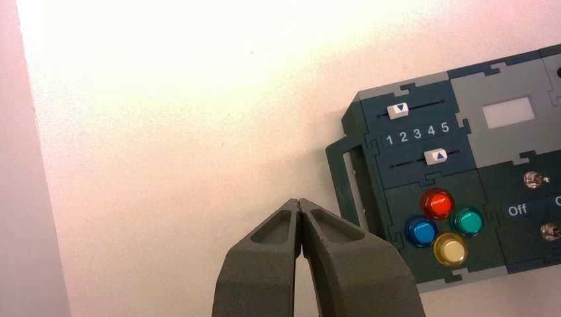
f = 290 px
[INFO] sensor-to-point at (209, 84) distance: 40.8 cm.
[INFO] sensor-to-point at (194, 198) distance: 39.0 cm.
[INFO] sensor-to-point at (362, 153) distance: 30.8 cm.
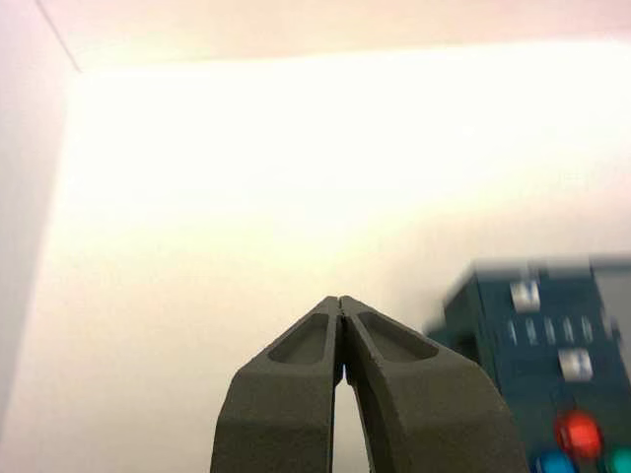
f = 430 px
[INFO] sensor-to-point at (244, 343) distance: 41.8 cm.
[INFO] sensor-to-point at (120, 427) distance: 38.3 cm.
[INFO] sensor-to-point at (135, 438) distance: 37.9 cm.
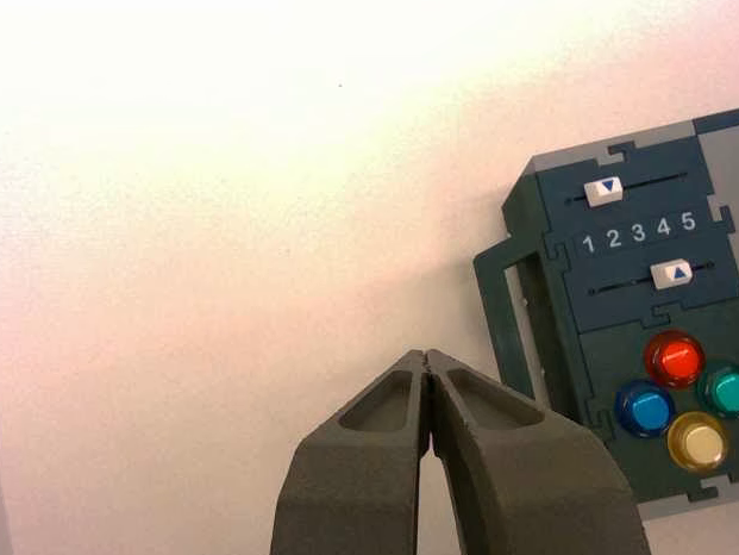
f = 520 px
[INFO] sensor-to-point at (211, 130) distance: 41.8 cm.
[INFO] sensor-to-point at (577, 194) distance: 29.8 cm.
[INFO] sensor-to-point at (25, 516) distance: 39.4 cm.
